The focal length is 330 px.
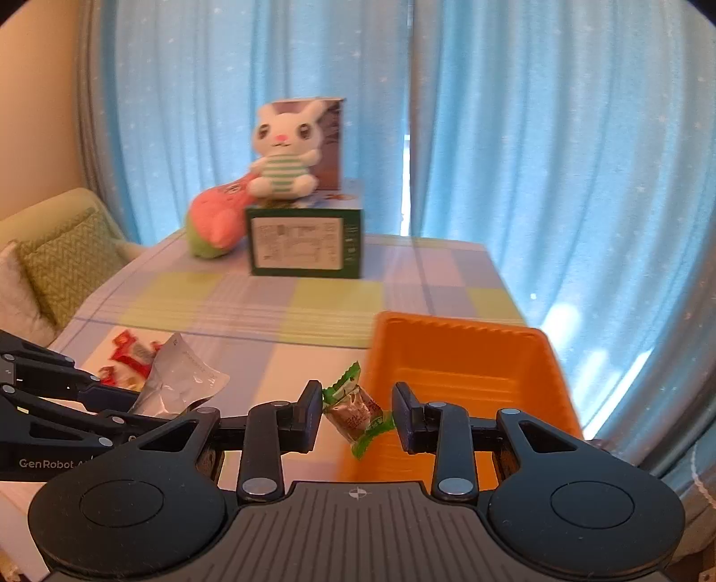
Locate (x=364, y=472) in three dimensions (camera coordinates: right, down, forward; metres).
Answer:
(0.008, 0.137, 0.263)

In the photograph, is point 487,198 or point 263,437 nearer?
point 263,437

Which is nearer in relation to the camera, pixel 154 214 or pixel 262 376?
pixel 262 376

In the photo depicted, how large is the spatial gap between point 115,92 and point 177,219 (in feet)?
2.284

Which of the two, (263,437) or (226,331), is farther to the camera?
(226,331)

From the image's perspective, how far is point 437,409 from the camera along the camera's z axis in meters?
0.098

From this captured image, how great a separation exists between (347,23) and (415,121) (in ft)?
1.105

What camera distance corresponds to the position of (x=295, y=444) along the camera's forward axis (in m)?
0.094

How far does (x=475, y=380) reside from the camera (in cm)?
39.4

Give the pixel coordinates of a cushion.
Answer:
(58, 260)

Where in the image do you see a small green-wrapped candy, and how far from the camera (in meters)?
(356,410), 0.137 meters

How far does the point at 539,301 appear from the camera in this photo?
80.8 cm

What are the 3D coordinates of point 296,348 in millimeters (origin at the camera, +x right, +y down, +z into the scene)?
(-79, 50, 441)

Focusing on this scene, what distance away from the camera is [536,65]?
1.714 feet

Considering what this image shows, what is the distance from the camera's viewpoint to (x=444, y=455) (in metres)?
0.069

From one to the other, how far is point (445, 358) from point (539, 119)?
0.616 metres

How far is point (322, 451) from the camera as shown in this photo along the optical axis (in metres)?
0.313

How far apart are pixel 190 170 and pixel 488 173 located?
943 mm

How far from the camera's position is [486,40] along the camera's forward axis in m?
0.542
